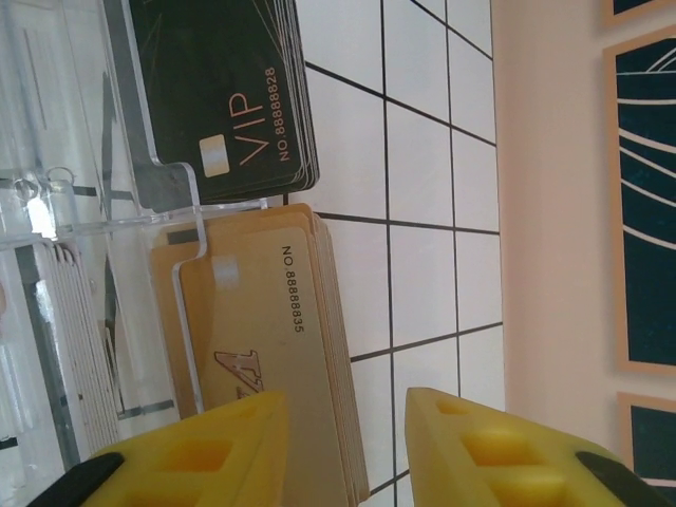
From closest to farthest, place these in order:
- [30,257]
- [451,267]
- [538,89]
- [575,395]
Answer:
[30,257], [451,267], [575,395], [538,89]

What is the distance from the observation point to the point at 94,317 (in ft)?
0.367

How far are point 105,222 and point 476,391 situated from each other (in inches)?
14.36

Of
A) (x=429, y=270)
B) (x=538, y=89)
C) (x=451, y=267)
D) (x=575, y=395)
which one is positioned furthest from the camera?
(x=538, y=89)

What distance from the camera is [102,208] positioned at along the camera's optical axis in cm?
18.3

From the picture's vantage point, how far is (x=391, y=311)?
0.323 metres

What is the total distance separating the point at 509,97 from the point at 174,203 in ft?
1.524

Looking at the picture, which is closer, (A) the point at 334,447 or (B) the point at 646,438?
(A) the point at 334,447

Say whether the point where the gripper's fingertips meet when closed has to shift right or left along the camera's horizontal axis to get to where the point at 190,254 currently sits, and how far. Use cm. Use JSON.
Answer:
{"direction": "left", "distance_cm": 4.5}

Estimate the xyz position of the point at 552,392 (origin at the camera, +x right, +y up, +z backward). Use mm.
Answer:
(232, -145, -446)

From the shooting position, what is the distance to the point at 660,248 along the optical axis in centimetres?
38.7

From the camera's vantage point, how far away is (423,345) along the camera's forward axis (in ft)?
1.156

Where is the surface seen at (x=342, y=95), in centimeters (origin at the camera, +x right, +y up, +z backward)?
(0.4, 11.5, -29.5)

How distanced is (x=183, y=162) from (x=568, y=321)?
44.2 cm

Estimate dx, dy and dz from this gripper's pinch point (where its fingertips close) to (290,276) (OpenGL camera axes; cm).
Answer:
(-1.5, 2.9, -2.1)

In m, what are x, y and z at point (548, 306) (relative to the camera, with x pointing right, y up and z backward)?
(0.229, -0.053, -0.451)

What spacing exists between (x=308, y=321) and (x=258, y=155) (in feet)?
0.155

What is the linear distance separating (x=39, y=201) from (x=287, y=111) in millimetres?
122

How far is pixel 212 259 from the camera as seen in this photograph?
12.1 centimetres

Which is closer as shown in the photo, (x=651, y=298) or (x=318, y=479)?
(x=318, y=479)

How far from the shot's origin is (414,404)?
0.081 m

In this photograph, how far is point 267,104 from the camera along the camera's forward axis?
0.364 feet

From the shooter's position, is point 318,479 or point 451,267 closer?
point 318,479

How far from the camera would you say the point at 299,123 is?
0.113 m

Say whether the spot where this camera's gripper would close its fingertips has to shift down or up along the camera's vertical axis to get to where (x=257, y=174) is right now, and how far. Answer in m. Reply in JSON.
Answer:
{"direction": "up", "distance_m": 0.057}

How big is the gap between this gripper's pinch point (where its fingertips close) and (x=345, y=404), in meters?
0.025
